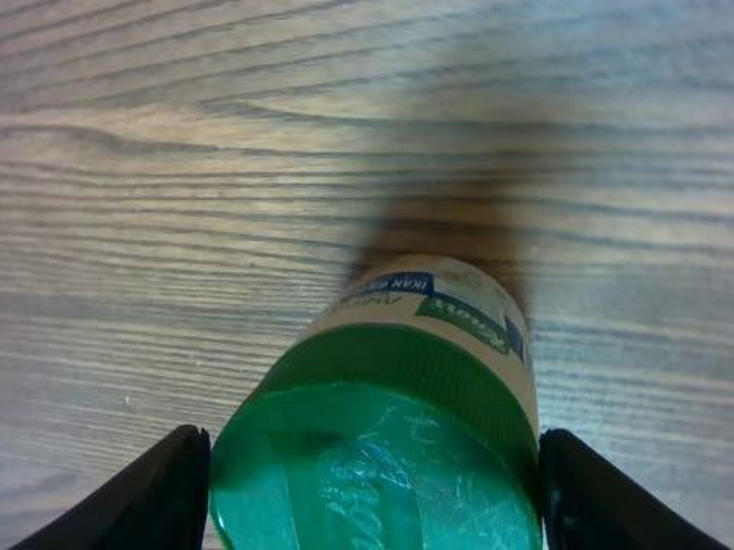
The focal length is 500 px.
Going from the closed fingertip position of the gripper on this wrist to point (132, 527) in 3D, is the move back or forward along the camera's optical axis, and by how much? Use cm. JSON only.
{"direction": "back", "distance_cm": 2.7}

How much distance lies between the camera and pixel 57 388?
226 millimetres

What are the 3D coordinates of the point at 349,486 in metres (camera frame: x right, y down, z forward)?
(-0.003, 0.036, 0.084)

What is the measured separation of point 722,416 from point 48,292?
0.836ft

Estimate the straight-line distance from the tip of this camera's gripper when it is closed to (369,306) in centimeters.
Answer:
3.2

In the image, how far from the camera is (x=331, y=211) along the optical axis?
167 mm

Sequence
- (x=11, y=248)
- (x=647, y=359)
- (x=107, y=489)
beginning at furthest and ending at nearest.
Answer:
(x=11, y=248), (x=647, y=359), (x=107, y=489)

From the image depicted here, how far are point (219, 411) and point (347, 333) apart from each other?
12.9cm

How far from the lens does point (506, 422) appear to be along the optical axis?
3.48 inches

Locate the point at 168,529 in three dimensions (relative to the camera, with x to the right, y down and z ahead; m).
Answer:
(-0.032, 0.041, 0.081)

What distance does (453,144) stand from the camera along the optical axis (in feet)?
0.491

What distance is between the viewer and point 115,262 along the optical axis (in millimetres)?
196

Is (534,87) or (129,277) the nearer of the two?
(534,87)

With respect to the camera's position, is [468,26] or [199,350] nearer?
[468,26]

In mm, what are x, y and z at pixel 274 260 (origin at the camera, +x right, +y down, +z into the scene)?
(-33, -5, 178)

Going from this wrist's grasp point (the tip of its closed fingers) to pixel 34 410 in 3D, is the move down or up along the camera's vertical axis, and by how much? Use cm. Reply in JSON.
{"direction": "down", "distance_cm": 2.8}

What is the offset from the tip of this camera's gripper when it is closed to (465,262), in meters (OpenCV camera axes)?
(0.028, -0.039, 0.064)

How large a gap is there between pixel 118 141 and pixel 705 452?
22.7cm

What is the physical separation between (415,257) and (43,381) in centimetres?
18.2

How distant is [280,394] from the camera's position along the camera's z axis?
0.279 feet

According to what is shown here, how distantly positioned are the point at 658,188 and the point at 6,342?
264 millimetres

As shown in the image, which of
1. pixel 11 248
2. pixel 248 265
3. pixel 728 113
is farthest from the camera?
pixel 11 248

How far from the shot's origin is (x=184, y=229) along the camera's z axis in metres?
0.184

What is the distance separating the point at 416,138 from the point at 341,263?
0.049 metres

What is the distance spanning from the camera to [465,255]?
0.159 m

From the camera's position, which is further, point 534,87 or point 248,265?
point 248,265

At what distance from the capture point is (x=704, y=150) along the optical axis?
0.433 ft
